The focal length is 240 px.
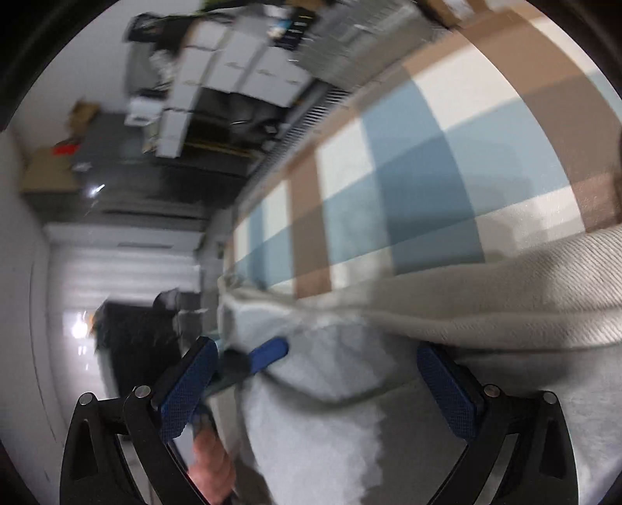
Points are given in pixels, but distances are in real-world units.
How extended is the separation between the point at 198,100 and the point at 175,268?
2.426 meters

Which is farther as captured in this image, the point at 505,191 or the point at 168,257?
the point at 168,257

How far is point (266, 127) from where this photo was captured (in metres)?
1.166

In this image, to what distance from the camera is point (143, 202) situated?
64.13 inches

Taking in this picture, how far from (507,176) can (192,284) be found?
3330 mm

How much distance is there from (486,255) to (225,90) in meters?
1.172

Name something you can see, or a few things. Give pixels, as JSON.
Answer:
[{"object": "sweatshirt", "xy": [505, 388]}]

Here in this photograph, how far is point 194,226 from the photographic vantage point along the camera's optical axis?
7.359ft

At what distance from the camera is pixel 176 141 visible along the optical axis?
1009 mm

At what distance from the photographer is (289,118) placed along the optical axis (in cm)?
111.6

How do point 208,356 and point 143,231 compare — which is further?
point 143,231

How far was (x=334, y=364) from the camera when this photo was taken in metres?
0.164

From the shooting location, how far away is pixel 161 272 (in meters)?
2.631

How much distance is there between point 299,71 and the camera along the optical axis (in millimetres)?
768

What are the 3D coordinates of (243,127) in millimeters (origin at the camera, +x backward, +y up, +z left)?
(-1138, 801, 417)

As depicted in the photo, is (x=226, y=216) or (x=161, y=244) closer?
(x=226, y=216)

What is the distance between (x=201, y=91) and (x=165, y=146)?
425 mm

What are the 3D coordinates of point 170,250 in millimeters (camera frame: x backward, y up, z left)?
(-2660, 246, 1880)
